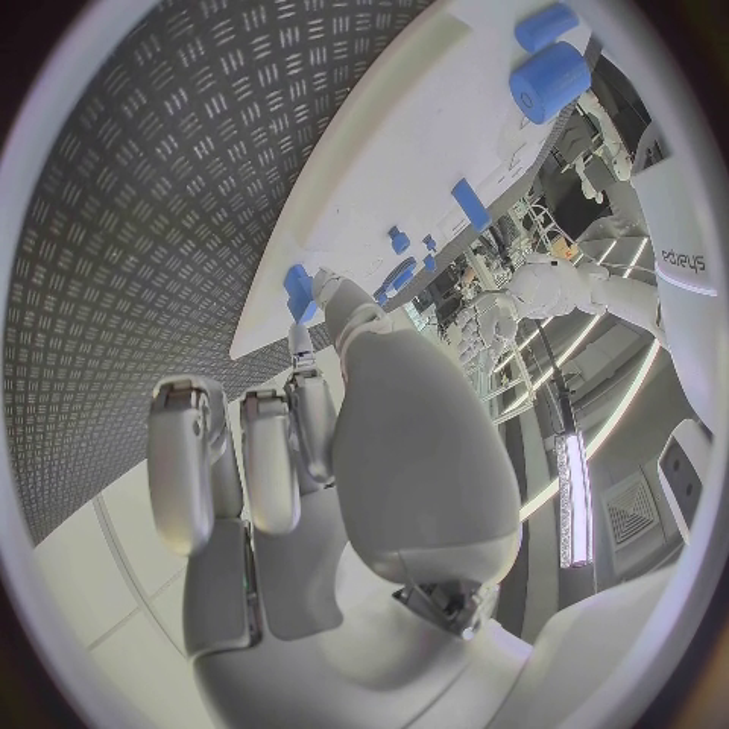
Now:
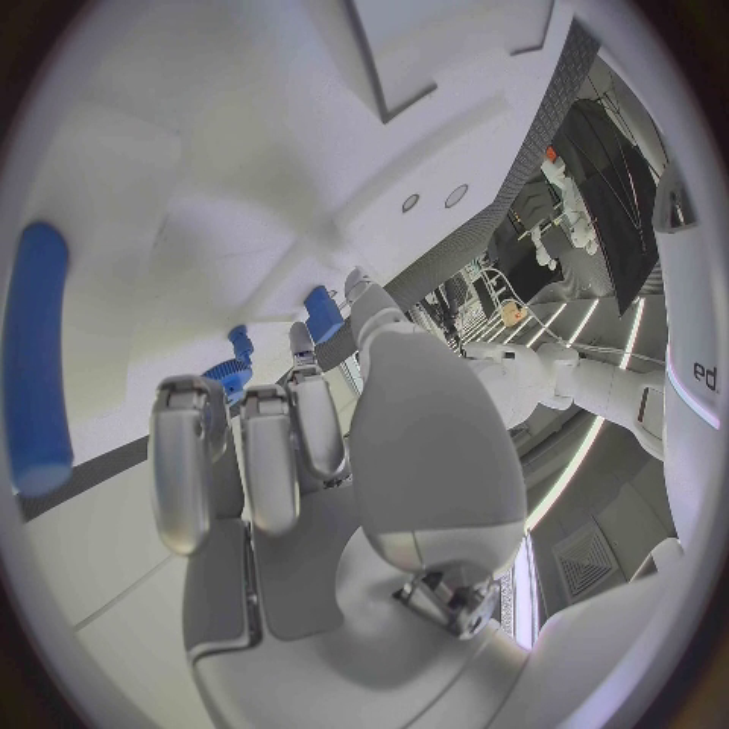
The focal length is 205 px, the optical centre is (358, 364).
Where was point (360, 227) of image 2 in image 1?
[481, 191]
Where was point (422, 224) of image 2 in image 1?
[499, 185]
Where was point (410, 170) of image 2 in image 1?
[501, 169]
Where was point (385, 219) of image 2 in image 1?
[488, 187]
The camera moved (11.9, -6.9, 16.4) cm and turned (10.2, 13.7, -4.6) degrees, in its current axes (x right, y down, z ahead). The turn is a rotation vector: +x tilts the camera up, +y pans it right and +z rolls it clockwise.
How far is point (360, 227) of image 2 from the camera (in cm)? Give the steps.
Same point in image 1: (481, 191)
Lens distortion: too large to triangulate
Depth ~ 10.9 cm
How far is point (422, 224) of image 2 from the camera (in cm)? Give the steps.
Same point in image 1: (499, 185)
Lens distortion: too large to triangulate
Depth ~ 14.9 cm
